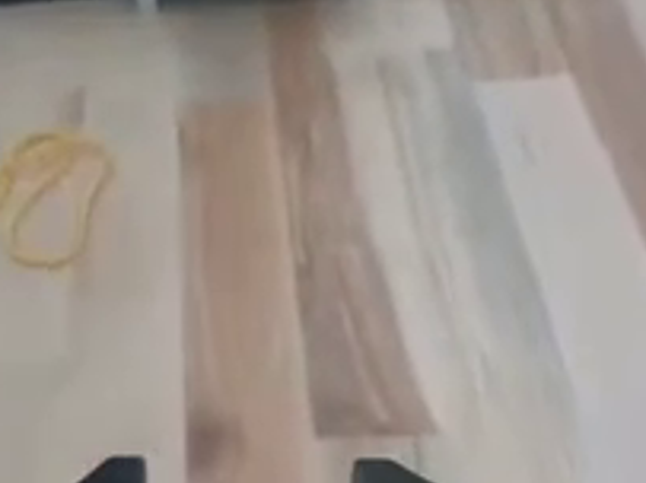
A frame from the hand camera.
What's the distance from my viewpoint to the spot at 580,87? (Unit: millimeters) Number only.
481
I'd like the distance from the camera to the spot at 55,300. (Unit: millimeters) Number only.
392
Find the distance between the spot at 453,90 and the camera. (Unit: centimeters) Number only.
48.1
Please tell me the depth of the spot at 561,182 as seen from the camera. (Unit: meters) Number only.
0.438
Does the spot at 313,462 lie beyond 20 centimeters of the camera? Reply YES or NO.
YES
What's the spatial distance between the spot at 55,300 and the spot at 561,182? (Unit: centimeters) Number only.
20.8
